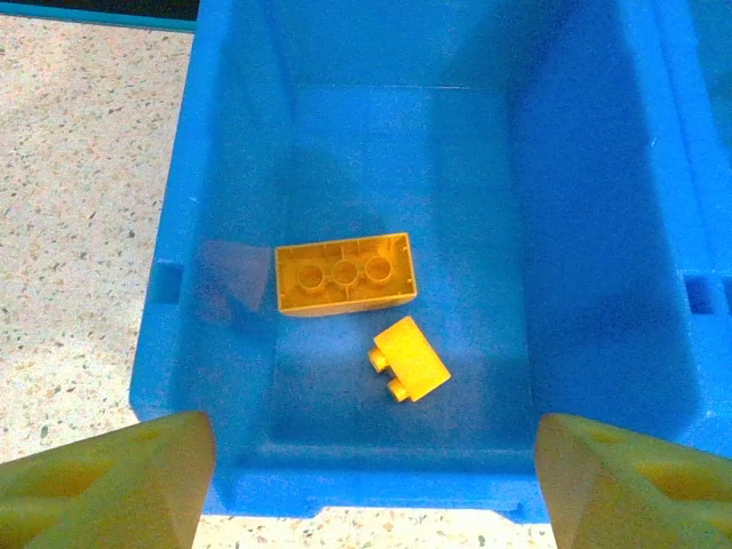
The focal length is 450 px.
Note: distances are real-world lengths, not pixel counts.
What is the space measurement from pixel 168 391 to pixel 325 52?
0.200m

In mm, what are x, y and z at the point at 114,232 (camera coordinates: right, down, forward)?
(-138, -23, 243)

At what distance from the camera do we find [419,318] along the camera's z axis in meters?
0.226

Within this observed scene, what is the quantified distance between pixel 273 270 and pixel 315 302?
0.026 metres

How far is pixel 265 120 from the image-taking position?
0.197 meters

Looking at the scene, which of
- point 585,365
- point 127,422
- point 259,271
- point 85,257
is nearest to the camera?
point 585,365

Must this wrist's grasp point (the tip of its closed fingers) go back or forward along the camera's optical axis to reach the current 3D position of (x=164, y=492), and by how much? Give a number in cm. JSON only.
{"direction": "back", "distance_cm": 1.9}

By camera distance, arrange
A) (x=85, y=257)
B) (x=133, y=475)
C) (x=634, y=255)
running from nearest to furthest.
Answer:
(x=133, y=475) → (x=634, y=255) → (x=85, y=257)

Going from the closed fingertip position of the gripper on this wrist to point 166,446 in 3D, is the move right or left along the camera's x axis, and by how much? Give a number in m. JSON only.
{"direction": "left", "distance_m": 0.035}

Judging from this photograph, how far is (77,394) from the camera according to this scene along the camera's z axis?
217mm

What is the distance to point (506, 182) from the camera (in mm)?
249

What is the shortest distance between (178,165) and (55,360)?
0.158 m

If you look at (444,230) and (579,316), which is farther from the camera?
(444,230)

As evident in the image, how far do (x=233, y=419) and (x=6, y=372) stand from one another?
5.79 inches

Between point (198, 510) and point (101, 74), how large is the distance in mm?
288

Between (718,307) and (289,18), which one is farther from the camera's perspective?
(289,18)

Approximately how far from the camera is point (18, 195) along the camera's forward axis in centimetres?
25.0

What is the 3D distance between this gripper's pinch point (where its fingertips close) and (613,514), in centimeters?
4.5

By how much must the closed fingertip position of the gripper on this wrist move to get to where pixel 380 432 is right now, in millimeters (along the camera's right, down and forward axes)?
(5, 41, 116)

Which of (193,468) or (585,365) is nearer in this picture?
(193,468)

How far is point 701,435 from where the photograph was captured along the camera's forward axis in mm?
112

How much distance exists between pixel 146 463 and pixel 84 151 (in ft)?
0.829

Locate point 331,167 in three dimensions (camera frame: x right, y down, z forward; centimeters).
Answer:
(-2.0, -6.0, 25.1)

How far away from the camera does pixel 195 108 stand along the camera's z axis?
135 millimetres

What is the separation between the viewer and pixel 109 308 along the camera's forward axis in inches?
9.07

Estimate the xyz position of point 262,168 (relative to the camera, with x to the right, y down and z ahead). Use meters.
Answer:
(-0.045, -0.045, 0.192)

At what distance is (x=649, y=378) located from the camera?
128 millimetres
